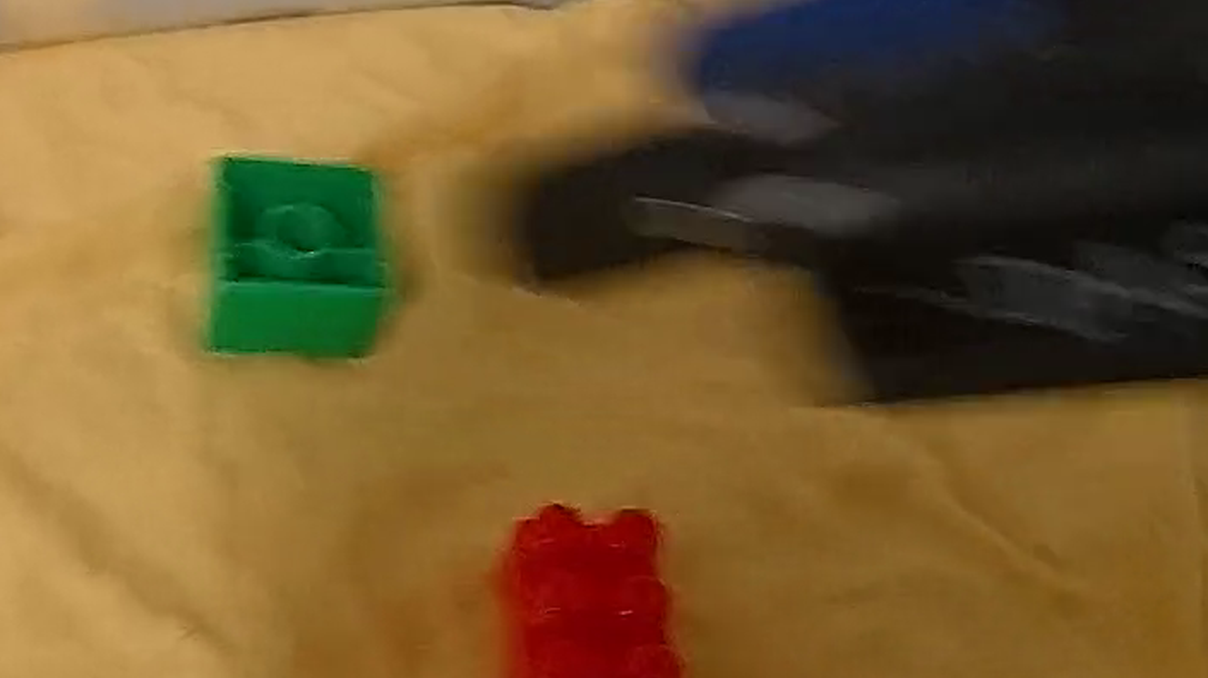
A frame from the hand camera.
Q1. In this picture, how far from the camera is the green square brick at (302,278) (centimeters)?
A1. 22.1 centimeters.

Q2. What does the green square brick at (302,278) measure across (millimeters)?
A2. 32 millimeters.

